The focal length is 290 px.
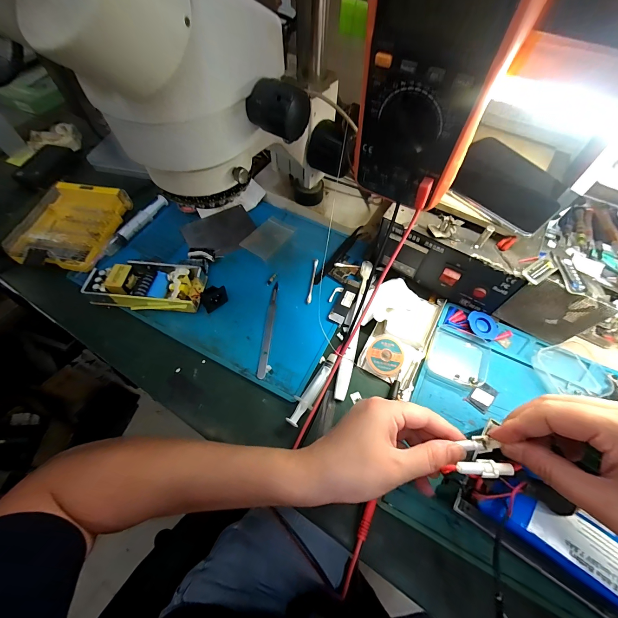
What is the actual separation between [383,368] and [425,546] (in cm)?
16.0

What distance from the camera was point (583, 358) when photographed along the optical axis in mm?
328

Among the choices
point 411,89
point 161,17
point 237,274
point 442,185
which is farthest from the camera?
point 237,274

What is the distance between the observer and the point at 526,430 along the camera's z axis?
198mm

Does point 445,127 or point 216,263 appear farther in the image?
point 216,263

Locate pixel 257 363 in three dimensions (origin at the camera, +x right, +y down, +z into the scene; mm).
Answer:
(-58, 62, 326)

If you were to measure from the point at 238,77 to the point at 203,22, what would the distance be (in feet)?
0.115

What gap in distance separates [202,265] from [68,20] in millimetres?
260

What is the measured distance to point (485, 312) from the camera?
34.7cm

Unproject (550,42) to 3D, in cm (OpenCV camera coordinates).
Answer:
(14.8, -16.3, 17.9)

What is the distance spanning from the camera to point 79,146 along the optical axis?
19.30 inches

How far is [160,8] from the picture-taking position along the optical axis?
0.429ft

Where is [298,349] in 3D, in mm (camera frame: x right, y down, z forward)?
(-12, 48, 337)

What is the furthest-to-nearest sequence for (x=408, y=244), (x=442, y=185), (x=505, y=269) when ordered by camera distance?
1. (x=408, y=244)
2. (x=505, y=269)
3. (x=442, y=185)

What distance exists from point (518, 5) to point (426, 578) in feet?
1.284

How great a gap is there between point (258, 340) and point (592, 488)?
295mm

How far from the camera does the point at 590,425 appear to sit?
0.168 meters

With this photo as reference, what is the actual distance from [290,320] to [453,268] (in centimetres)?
19.7

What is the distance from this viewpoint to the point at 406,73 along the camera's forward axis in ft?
0.620

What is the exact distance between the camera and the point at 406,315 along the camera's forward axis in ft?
1.155

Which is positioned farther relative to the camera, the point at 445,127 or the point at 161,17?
the point at 445,127

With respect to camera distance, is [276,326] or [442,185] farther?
[276,326]

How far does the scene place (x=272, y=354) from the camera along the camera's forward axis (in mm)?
332
